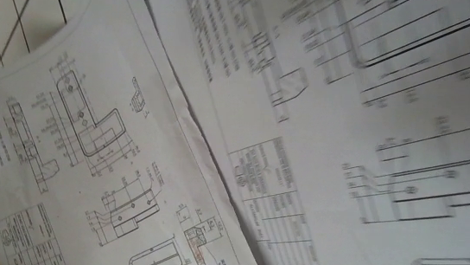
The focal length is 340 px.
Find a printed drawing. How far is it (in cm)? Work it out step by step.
Pixel: (428, 182)
Opposite edges: (410, 139), (415, 219)
Span in the image = √((415 - 410)² + (219 - 139)²) = 80 px
Real span ≈ 3.2 cm
Distance = focal length × real span / span in the image = 340 × 3.2 / 80 = 13.6 cm
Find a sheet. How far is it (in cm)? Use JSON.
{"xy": [101, 190], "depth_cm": 28.4}
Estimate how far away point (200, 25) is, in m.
0.190
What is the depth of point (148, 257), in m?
0.263
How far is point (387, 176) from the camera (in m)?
0.138
